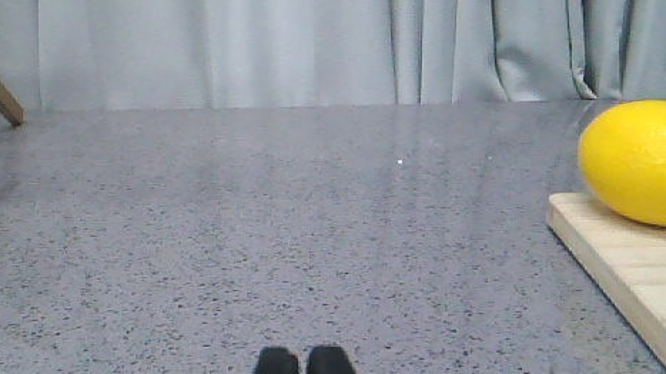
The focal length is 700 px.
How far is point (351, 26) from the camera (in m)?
0.722
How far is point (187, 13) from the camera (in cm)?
71.9
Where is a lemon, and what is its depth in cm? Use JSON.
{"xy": [665, 162], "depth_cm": 34.4}
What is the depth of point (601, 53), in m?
0.719
